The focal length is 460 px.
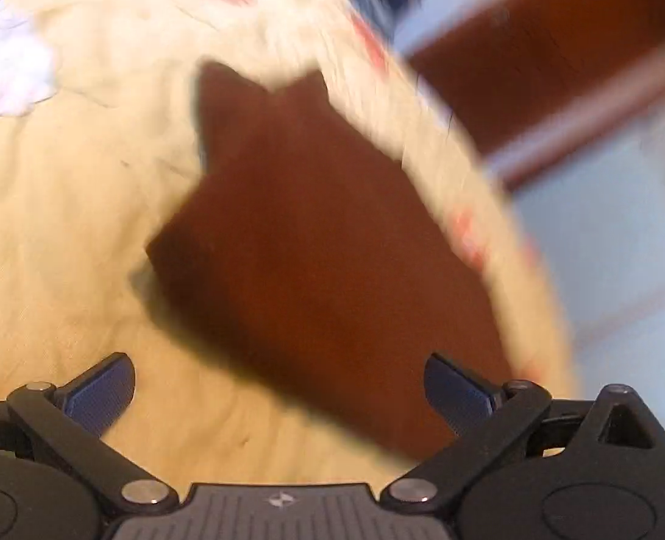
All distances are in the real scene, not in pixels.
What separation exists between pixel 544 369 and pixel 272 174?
23.14 inches

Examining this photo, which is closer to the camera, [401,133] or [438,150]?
[401,133]

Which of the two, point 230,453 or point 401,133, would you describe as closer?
point 230,453

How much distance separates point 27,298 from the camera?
0.396 ft

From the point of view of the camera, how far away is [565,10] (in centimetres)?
206.0

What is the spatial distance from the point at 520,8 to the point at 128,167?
104.49 inches

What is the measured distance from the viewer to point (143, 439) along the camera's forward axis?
5.46 inches

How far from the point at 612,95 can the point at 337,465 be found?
2.974m

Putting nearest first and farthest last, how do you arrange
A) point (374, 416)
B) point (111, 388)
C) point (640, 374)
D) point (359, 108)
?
point (111, 388) < point (374, 416) < point (359, 108) < point (640, 374)

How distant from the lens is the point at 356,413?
0.752 feet

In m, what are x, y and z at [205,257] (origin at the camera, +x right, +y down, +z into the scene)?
(-0.051, -0.005, 0.179)

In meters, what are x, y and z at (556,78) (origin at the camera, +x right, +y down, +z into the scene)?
(1.404, -1.132, 2.374)

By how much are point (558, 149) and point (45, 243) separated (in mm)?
1807

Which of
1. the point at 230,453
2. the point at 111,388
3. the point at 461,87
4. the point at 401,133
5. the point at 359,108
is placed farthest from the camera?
the point at 461,87

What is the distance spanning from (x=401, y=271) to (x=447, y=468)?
0.908ft

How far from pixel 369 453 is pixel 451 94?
2648 mm

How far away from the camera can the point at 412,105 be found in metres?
0.671

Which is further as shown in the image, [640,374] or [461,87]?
[461,87]

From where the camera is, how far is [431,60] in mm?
2380

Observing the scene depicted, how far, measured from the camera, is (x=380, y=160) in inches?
16.34

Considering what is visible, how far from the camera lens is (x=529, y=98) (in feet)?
8.185

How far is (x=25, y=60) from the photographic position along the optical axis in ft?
0.471

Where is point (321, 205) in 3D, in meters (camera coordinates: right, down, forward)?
(-0.007, -0.040, 0.282)
